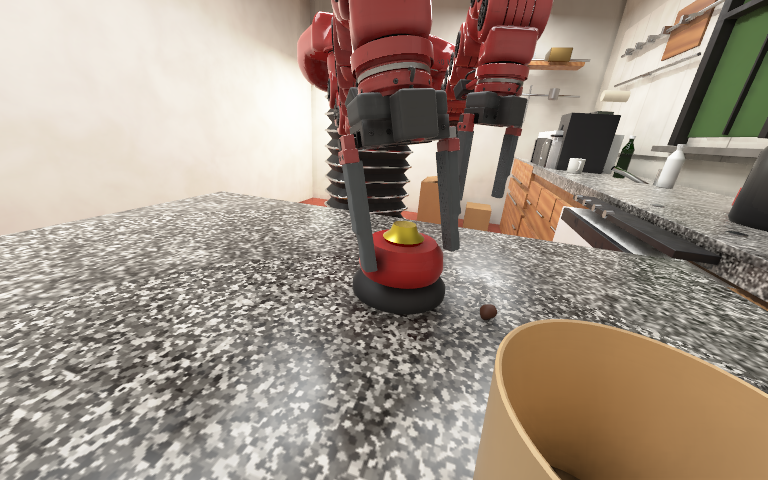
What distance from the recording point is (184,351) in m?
0.212

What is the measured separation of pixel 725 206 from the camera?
106.6 centimetres

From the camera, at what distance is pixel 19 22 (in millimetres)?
1478

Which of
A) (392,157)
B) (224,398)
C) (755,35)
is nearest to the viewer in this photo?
(224,398)

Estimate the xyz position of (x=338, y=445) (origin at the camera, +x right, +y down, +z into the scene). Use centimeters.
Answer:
(-2.5, 11.3, 15.7)

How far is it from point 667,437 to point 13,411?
12.92 inches

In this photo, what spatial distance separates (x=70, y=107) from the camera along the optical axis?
5.630 feet

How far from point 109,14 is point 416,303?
2792mm

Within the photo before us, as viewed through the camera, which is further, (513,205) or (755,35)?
(513,205)

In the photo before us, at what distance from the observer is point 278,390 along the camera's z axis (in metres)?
0.187

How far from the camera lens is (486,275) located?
370 mm

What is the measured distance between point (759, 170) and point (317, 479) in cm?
122.2

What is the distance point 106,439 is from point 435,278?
9.82 inches

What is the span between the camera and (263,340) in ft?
0.751

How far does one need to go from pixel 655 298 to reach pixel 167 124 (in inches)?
117.49

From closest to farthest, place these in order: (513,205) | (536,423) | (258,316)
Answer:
(536,423), (258,316), (513,205)

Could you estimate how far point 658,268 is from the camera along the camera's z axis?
17.17 inches

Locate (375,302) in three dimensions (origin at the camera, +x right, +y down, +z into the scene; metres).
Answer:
(-0.008, 0.061, 0.279)

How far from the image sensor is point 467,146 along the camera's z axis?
40.3 cm

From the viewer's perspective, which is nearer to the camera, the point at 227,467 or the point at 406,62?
the point at 227,467

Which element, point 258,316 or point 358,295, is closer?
point 258,316

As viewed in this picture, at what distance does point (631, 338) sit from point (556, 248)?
1.367ft

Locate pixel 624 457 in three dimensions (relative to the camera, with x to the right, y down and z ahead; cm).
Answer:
(10.8, 9.7, 12.7)
